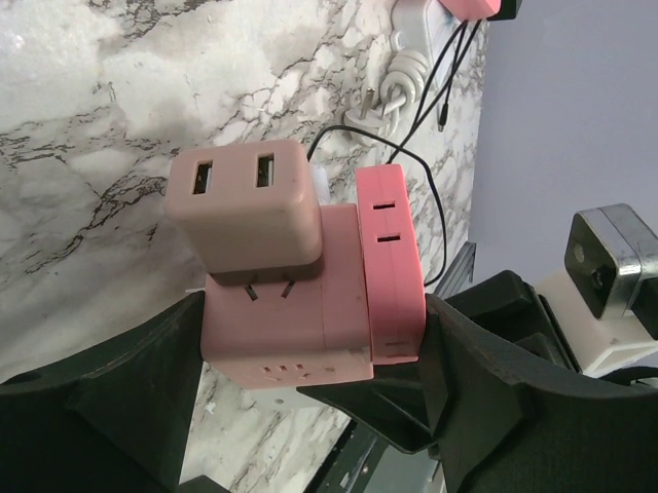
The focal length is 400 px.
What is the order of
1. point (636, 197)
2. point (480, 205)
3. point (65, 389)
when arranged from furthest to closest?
point (480, 205)
point (636, 197)
point (65, 389)

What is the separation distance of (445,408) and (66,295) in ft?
0.449

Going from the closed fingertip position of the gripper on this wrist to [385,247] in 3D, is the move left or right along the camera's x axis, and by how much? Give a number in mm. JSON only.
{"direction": "right", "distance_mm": 24}

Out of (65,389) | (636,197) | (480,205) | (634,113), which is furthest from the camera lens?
(480,205)

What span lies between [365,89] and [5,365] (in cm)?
27.5

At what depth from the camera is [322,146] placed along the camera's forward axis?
0.896 ft

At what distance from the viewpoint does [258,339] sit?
0.437ft

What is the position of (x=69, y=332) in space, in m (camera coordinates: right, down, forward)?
(-0.098, 0.030, 0.149)

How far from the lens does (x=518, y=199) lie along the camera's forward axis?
0.722 meters

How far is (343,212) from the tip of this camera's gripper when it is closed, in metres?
0.035

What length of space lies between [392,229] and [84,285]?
0.381 ft

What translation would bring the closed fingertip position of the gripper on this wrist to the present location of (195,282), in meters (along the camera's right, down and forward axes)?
(-0.061, -0.003, 0.051)

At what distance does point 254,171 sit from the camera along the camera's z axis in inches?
4.61

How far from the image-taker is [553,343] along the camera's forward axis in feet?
0.648

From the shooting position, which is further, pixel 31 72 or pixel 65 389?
pixel 31 72

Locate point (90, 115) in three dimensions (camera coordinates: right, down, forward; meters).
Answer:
(-0.085, -0.048, 0.141)

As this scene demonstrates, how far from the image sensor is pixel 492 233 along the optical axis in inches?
30.53

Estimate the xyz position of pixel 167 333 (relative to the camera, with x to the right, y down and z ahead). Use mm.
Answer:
(-46, 23, 111)

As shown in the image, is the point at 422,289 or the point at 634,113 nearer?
the point at 422,289

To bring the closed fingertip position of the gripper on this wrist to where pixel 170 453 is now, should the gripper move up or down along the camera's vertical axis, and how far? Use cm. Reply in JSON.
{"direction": "down", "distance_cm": 3.9}

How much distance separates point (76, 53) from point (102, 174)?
0.040 meters

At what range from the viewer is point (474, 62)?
573 mm

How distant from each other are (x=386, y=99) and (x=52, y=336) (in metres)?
0.280

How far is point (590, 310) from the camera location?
0.196m

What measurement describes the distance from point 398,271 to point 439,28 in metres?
0.287

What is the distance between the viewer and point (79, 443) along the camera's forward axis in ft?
0.242
